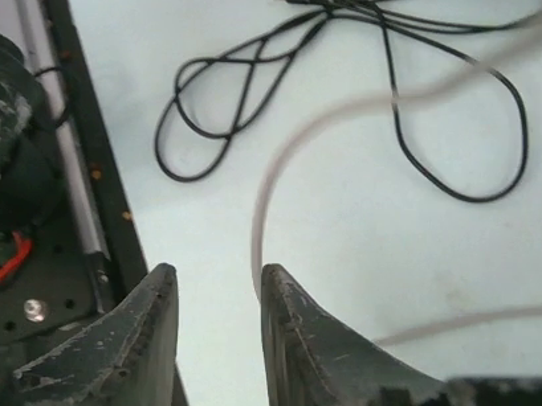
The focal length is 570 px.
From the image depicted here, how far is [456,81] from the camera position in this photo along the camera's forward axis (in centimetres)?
41.0

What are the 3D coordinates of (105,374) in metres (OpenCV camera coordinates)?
(-0.023, 0.024, 0.077)

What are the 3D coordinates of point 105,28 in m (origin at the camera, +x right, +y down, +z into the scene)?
(-0.138, -0.145, 0.462)

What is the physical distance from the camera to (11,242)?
1.201ft

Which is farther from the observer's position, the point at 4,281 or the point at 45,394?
the point at 4,281

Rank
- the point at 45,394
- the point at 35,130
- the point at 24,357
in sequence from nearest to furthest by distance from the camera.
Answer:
the point at 45,394, the point at 24,357, the point at 35,130

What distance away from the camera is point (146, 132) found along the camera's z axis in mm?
412

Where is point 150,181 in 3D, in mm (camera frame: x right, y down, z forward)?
(-85, -15, 393)

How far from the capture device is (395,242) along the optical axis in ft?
1.185

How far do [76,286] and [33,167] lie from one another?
0.262 feet

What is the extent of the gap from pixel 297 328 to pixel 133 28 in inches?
16.28

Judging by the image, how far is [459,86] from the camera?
0.411m

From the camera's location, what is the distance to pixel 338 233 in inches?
14.44

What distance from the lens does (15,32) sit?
46.8cm

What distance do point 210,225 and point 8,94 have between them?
0.151 metres

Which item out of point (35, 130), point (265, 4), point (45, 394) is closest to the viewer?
point (45, 394)

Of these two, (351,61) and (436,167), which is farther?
(351,61)

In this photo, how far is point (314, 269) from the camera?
357 millimetres

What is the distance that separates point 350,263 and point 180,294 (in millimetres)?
107

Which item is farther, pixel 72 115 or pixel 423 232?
pixel 72 115

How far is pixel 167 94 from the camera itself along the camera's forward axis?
0.426 m

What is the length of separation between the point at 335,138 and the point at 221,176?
83 mm

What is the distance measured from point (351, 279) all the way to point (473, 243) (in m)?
0.077
